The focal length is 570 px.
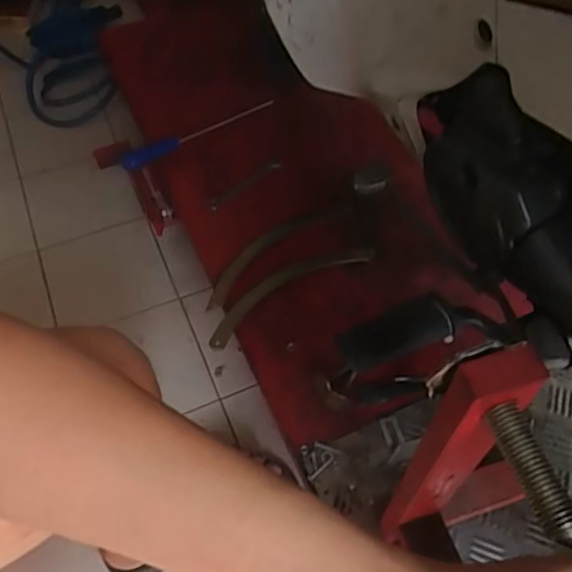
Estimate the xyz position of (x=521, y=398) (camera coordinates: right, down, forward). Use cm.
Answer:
(12.0, 5.8, 29.3)

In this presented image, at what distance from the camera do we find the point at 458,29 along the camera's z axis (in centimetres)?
43.2

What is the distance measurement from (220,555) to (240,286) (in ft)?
1.669

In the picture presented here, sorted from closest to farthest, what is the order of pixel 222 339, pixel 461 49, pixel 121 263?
1. pixel 461 49
2. pixel 222 339
3. pixel 121 263

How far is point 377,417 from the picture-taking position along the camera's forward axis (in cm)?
65.7

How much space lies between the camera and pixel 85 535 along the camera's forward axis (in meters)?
0.246

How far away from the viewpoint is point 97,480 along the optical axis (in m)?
0.237

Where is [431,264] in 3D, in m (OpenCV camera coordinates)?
(0.190, -0.028, 0.748)

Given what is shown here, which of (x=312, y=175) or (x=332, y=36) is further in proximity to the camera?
(x=312, y=175)

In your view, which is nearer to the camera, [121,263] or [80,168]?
[121,263]

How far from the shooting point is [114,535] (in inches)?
9.65

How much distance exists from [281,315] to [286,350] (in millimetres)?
50

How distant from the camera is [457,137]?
46.5 centimetres

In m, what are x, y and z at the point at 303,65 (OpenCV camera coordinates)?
(0.019, -0.231, 0.602)

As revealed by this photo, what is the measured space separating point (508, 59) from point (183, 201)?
57.4 cm

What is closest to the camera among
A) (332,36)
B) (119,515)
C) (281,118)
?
(119,515)

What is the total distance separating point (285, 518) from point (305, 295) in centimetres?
51.8

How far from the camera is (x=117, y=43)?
1138mm

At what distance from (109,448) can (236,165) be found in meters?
0.639

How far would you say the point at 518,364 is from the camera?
28.0cm

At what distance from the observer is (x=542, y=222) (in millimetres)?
407

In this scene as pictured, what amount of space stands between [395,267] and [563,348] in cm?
38.9

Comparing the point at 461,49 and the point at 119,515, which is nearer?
the point at 119,515
